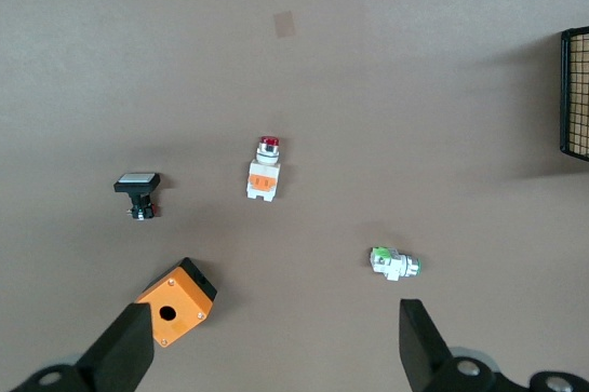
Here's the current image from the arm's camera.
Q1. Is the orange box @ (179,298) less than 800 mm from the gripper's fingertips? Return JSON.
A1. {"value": true}

